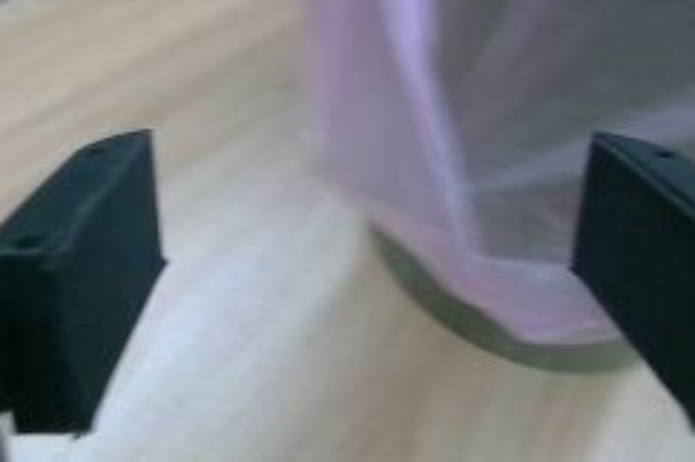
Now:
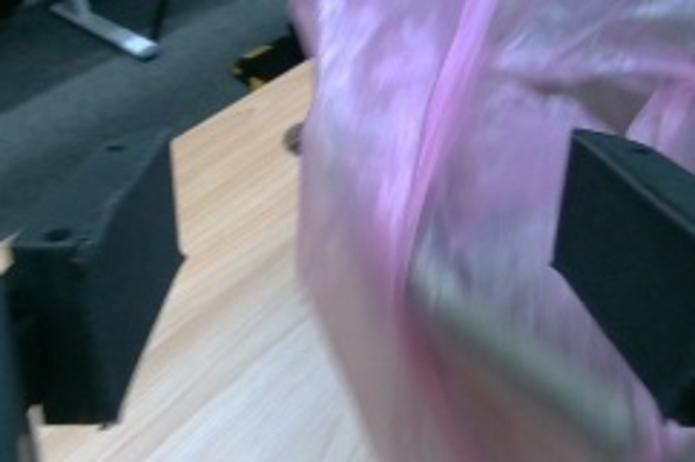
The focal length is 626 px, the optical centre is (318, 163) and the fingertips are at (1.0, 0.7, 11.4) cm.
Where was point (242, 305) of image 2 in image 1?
[221, 89]
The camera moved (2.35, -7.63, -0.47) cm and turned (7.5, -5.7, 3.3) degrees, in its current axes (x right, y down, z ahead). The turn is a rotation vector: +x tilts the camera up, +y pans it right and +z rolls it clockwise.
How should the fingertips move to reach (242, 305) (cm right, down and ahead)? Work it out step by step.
Same point in image 1: (221, 89)
Lens distortion: small
Corrected for the turn = (221, 89) rotated by (-7.5, 5.7, -3.3) degrees = (283, 175)
Parallax in y = 175 - 305 = -130 px
Pixels from centre = 175 - 163 = 12 px
Depth = (focal length * move down - pixels from centre * move ahead) / parallax = (626 * (-7.63) - 12 * (-0.47)) / (-130) = (-4776.38 - (-5.64)) / (-130) = -4770.74 / (-130) = 36.7 cm
Right of the camera = (x - centre x) * depth / focal length = (242 - 318) * 36.7 / 626 = -4.5 cm
Down from the camera = (y - centre y) * depth / focal length = (305 - 163) * 36.7 / 626 = 8.3 cm
From the fingertips = (right, down, depth) - fingertips = (-4.5, 8.3, 36.7) - (1.0, 0.7, 11.4) = (-5.5, 7.6, 25.3) cm
Is that point where the fingertips would close? no
